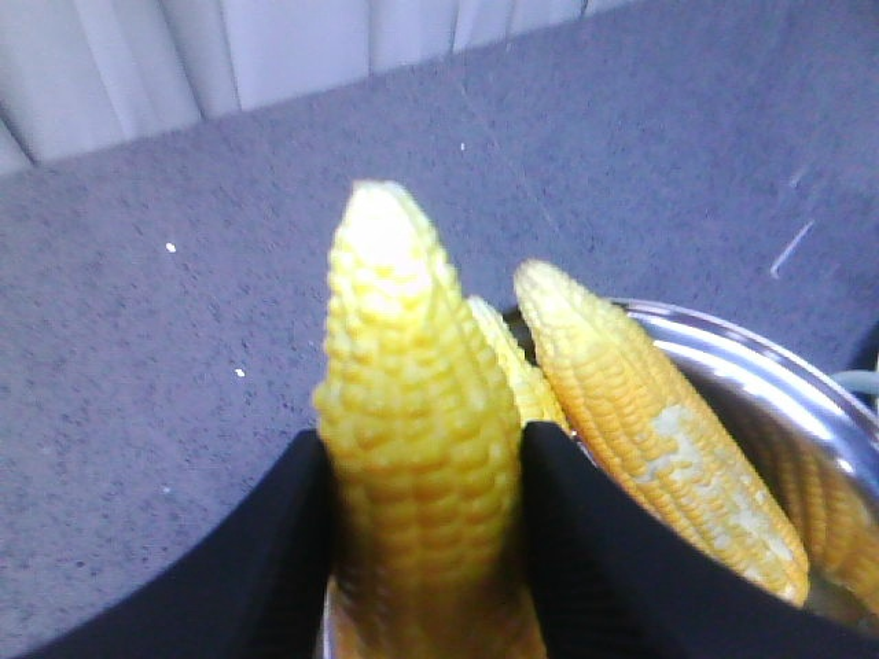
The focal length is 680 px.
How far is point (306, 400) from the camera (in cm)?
39.8
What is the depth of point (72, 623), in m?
0.33
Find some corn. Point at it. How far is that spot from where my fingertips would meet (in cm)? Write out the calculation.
Where the fingertips would meet: at (425, 470), depth ≈ 12.0 cm
Corn: at (414, 398), depth ≈ 10.2 cm
Forward = object depth - fingertip depth = 10.2 - 12.0 = -1.8 cm
Right of the fingertips ≈ -0.2 cm
Down from the fingertips ≈ -1.5 cm
Straight-line distance = √(forward² + right² + down²) = √((-1.8)² + (-0.2)² + (-1.5)²) = 2.4 cm
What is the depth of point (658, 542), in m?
0.08
